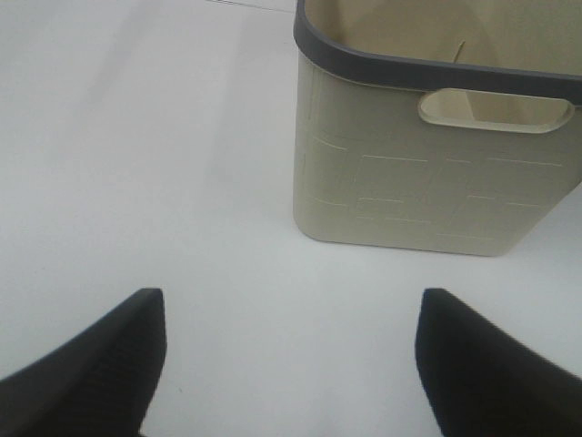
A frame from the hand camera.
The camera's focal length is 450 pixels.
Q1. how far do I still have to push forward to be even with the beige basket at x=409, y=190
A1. about 22.2 cm

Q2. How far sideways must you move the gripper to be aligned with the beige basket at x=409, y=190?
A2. right 9.4 cm

